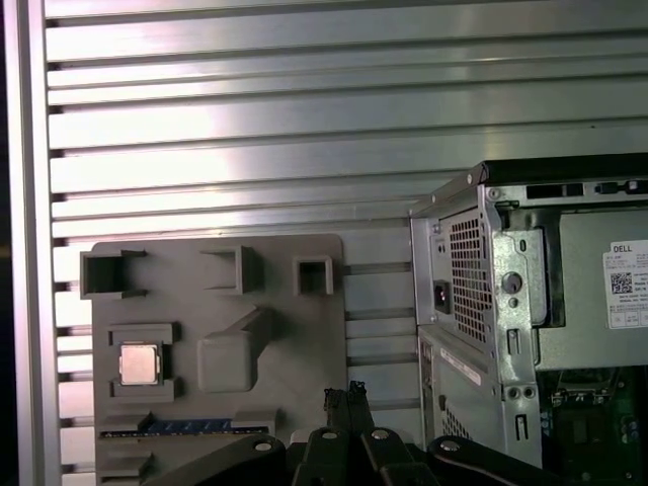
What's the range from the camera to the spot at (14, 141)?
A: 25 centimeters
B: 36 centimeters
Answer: B
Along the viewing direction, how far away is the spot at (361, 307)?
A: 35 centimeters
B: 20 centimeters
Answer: A
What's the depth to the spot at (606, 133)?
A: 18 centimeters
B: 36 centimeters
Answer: B
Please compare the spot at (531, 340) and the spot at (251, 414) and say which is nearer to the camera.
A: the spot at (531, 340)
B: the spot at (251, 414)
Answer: A
